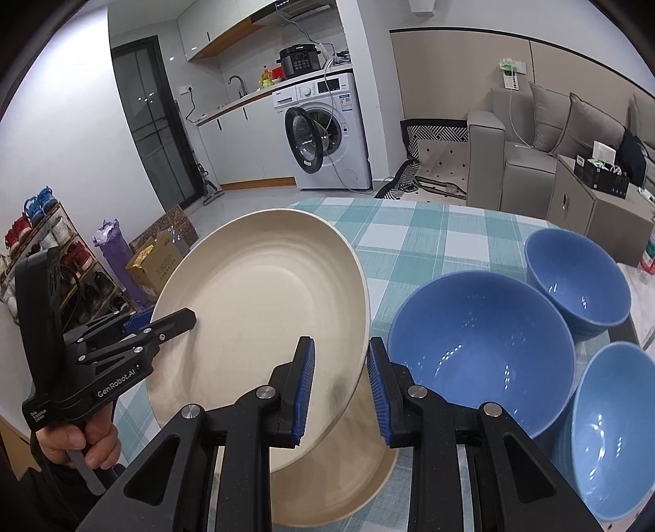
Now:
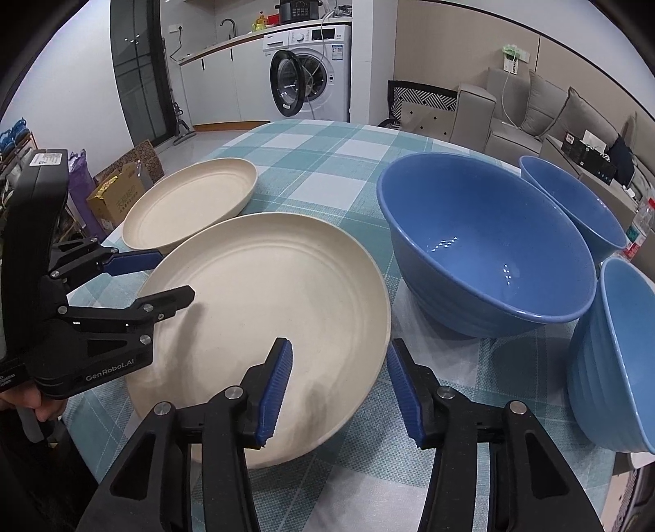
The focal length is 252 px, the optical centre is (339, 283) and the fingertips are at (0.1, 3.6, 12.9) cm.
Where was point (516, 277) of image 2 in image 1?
[513, 379]
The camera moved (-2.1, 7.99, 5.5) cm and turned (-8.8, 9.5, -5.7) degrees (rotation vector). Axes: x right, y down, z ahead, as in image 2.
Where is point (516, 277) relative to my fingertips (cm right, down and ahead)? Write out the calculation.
In image 1: (513, 379)
Lens distortion: too large to triangulate
Depth: about 17.3 cm
Right of the camera: about 14.8 cm
Down from the camera: about -0.5 cm
From the fingertips = (right, down, depth) - fingertips = (14.8, -0.5, 17.3) - (0.1, 3.6, 12.9) = (14.7, -4.1, 4.4) cm
Between the fingers? no
